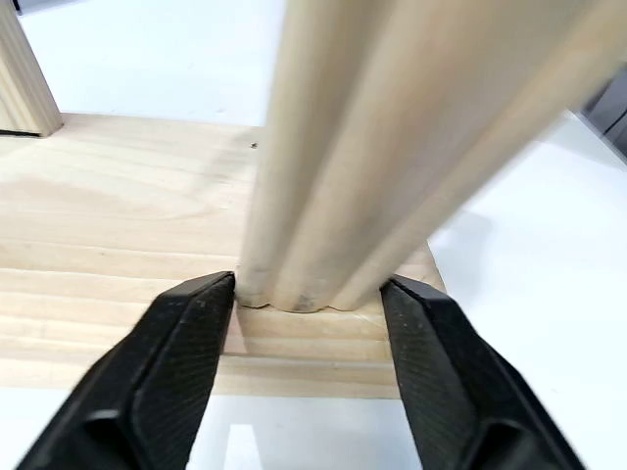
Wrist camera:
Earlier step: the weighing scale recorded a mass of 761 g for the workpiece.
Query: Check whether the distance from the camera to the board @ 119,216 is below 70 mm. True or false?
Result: False.
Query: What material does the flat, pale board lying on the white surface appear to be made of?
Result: Light-coloured wood.
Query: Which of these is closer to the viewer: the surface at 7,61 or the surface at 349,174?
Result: The surface at 349,174.
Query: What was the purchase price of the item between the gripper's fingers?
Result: The photo cannot show its price.
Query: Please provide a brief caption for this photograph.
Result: Black gripper fingers around a ridged wooden piece.
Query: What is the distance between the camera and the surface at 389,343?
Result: Approximately 97 mm.
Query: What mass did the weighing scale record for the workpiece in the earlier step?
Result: The weighing scale recorded a mass of 761 g.
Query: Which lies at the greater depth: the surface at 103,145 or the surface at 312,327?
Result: The surface at 103,145.
